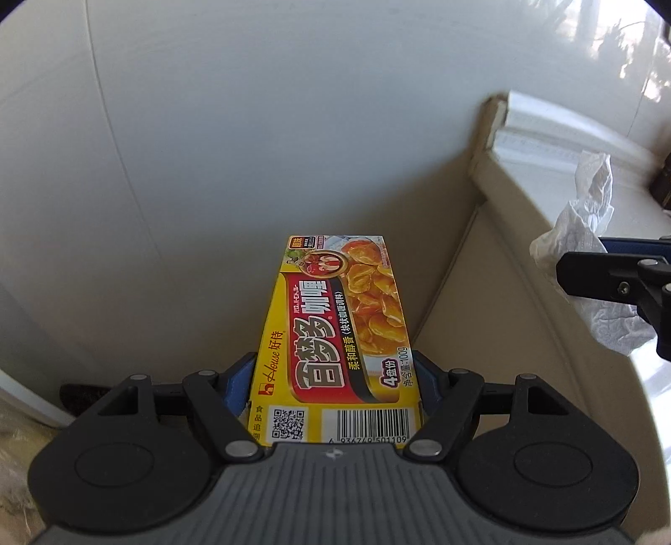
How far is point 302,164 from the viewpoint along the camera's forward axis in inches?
10.21

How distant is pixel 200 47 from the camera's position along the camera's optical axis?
16.0 cm

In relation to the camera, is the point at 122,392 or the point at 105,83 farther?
the point at 105,83

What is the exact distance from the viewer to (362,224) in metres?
0.32

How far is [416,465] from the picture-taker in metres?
0.06

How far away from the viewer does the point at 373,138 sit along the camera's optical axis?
0.25 m

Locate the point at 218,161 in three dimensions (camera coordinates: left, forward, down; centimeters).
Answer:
(9.8, 24.0, -10.4)

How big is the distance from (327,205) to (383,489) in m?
0.27

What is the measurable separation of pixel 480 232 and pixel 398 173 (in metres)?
0.10

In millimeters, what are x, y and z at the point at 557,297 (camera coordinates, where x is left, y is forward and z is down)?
(-152, 171, 10)

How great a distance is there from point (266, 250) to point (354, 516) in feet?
1.01

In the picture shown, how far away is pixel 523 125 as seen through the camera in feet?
0.77

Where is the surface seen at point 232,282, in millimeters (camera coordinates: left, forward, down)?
(121, 361, 0)

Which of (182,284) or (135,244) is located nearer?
(135,244)

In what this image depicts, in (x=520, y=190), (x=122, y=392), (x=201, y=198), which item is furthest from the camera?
(x=201, y=198)

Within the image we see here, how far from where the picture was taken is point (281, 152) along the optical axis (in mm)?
246

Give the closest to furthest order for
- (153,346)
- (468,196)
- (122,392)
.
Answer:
(122,392) < (468,196) < (153,346)

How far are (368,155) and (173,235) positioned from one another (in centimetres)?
20.9

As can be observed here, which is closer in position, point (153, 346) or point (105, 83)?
point (105, 83)

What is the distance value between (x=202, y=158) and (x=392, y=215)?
0.652 feet

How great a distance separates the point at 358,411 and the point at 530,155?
30.8cm

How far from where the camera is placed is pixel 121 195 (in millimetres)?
239

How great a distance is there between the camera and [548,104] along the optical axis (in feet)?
0.74
